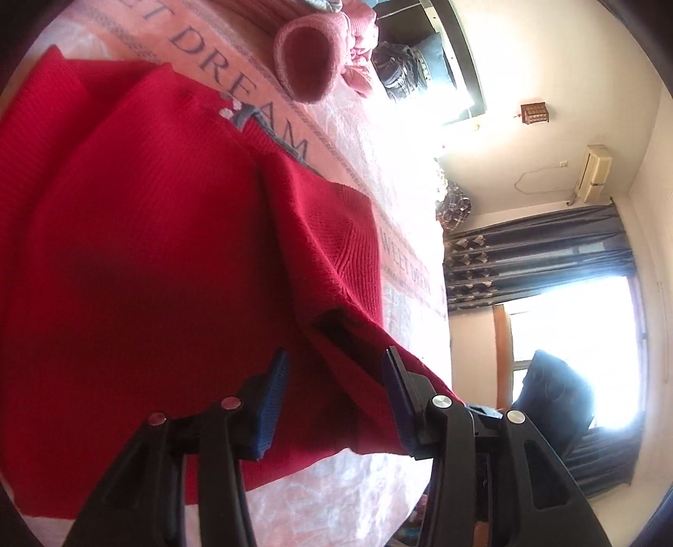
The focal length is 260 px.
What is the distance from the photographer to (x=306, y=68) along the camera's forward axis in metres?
0.220

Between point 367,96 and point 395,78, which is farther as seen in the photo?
point 395,78

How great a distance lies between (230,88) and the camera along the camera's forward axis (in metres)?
0.166

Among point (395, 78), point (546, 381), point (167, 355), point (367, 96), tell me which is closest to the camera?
point (167, 355)

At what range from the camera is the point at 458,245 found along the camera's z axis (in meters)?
2.707

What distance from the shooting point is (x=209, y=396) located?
0.394 feet

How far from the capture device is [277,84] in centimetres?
22.4

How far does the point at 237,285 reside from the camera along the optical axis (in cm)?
14.8

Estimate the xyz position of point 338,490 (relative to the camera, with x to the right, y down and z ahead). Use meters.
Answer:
(0.003, 0.219, 0.215)

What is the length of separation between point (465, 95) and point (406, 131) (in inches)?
35.09

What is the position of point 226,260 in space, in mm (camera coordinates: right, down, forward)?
(-66, -16, 146)

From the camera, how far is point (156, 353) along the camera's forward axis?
0.102m

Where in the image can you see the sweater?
(147, 253)

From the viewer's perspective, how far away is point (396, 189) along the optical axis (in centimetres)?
59.5

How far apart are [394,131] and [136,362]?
90.7 cm

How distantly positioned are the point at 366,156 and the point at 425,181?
2.522ft

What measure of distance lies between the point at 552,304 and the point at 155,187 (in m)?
3.054

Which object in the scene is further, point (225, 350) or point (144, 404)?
point (225, 350)
